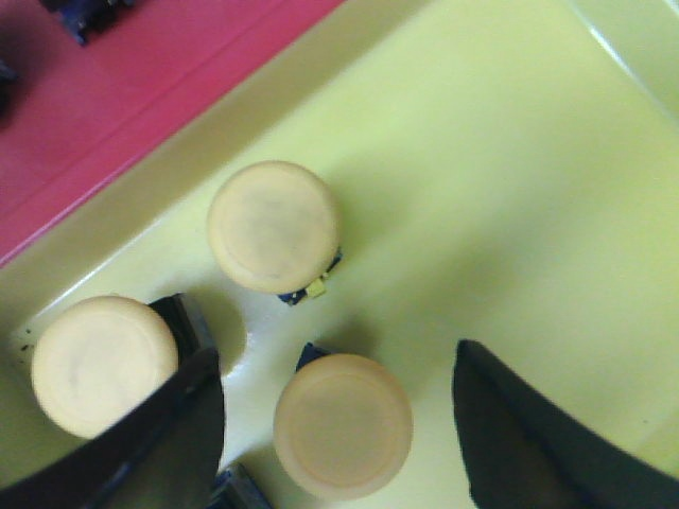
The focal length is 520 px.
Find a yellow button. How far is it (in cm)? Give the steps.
Location: (343, 426)
Edges: (274, 426), (412, 426)
Apparent size = 412 − 274 = 138 px
True size ≈ 3.8 cm
Distance from the camera = focal length × true size ÷ apparent size = 520 × 3.8 ÷ 138 = 14.3 cm
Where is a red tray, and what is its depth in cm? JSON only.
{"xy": [92, 108], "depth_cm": 22.7}
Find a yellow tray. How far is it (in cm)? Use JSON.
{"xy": [501, 169], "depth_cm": 22.8}
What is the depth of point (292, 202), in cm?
15.0
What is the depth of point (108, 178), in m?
0.193
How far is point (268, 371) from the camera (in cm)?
21.6
